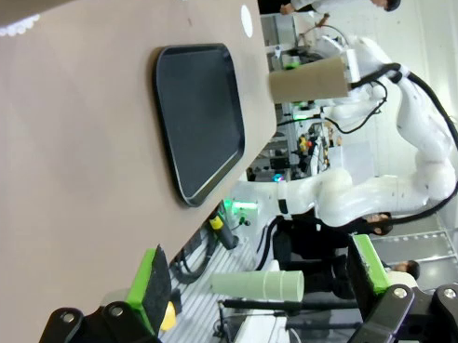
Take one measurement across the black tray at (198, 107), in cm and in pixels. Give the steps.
Actual size ≈ 26.1 cm
Edges: (188, 45), (213, 187)
Size in the image = sqrt((213 - 188)^2 + (187 - 45)^2) = 144 px
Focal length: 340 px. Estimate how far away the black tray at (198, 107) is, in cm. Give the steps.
Depth = focal length * actual size / size in the image = 340 * 26.1 / 144 = 61.6 cm
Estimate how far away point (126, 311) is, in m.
0.10
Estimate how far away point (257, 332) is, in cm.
102.4
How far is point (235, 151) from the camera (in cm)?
76.3
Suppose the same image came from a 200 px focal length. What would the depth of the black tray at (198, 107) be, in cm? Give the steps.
Depth = focal length * actual size / size in the image = 200 * 26.1 / 144 = 36.2 cm
